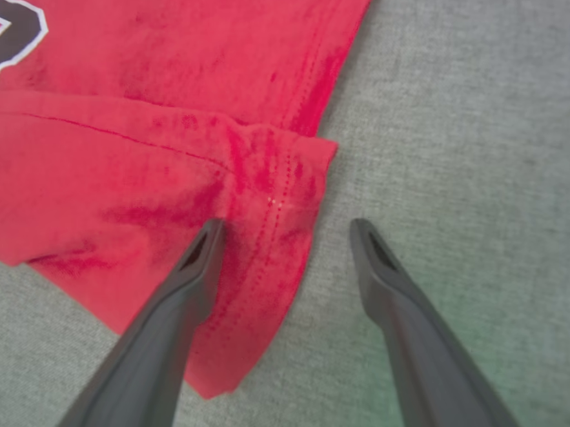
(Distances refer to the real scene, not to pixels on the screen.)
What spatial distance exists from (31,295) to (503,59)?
194mm

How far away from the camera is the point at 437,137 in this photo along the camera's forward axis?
101 mm

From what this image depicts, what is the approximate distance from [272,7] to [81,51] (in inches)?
3.23

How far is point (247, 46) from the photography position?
11.6cm

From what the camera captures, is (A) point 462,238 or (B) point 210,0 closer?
(A) point 462,238

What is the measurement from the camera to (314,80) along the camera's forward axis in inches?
4.15

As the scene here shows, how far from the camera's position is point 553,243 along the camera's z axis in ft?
0.298

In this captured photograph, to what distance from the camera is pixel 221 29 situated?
0.120 metres

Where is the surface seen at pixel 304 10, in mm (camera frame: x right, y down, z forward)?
(7, -74, 112)

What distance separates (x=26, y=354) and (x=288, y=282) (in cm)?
11.1

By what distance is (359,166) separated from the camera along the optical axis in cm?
10.4

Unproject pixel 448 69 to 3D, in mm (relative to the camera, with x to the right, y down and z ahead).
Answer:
(55, -48, 104)

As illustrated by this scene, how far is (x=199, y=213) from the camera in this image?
0.110 metres

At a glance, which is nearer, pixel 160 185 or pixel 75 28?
pixel 160 185

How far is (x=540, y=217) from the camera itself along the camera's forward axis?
92 mm

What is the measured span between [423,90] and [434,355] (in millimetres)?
83

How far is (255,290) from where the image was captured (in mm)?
104

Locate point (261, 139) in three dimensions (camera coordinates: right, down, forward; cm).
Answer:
(-0.8, -2.5, 10.6)

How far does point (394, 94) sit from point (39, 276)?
0.495ft

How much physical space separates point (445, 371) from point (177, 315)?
0.190 feet
